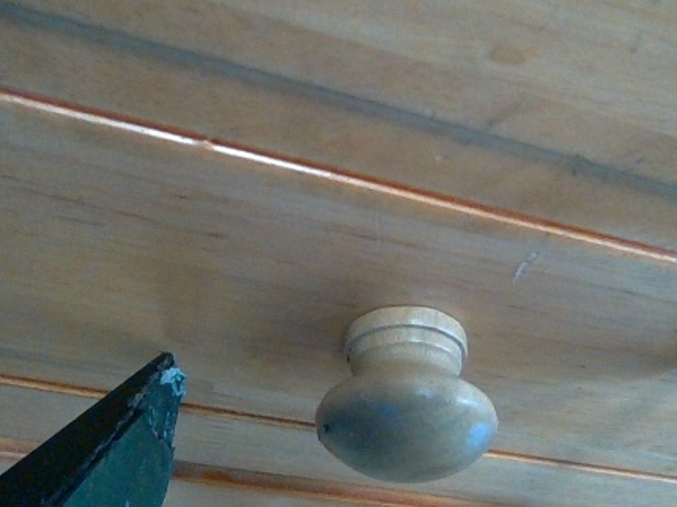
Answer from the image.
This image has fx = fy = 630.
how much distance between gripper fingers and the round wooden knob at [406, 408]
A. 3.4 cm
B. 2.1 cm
B. 2.1 cm
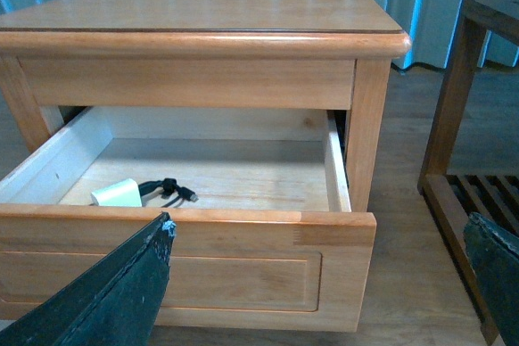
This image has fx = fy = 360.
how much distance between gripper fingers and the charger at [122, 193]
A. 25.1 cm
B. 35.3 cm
B. 35.3 cm
